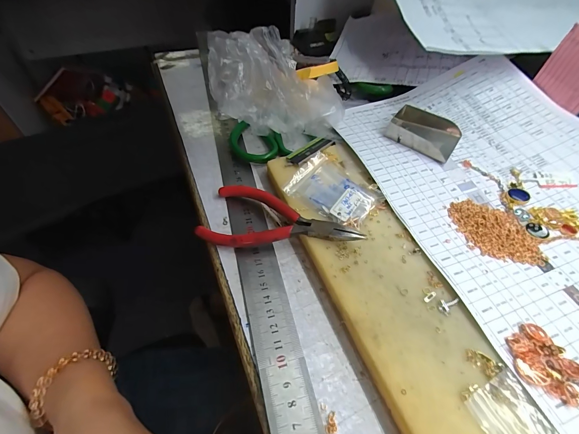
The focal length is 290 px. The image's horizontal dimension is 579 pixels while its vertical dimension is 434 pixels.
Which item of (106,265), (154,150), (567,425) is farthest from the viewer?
(154,150)

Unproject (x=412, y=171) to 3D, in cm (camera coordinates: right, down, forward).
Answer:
(10.8, -4.0, 25.1)

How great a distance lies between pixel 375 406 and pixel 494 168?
22.6 cm

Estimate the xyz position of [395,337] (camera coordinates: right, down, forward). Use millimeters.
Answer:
(63, 72, 171)

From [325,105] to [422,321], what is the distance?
19.7 cm

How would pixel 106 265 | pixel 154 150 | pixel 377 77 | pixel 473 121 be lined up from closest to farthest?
1. pixel 473 121
2. pixel 377 77
3. pixel 106 265
4. pixel 154 150

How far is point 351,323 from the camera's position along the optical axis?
0.584ft

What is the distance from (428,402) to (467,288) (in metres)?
0.076

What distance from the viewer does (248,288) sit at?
0.203 meters

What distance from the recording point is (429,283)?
0.636ft

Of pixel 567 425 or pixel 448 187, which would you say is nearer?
pixel 567 425

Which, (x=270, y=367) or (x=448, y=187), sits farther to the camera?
(x=448, y=187)

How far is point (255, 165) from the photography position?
281mm

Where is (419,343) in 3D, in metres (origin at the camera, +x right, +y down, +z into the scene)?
(0.077, 0.075, 0.169)

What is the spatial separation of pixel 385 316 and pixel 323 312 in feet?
0.134

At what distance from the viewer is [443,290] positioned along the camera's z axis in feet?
0.623

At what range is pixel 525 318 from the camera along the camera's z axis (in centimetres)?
17.8

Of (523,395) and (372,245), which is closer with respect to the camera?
(523,395)

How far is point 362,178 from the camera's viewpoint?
25.1 cm

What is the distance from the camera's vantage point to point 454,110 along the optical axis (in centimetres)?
30.2

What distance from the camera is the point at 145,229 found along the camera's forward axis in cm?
105.0

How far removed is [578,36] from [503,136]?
0.099 metres

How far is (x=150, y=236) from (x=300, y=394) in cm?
103.4
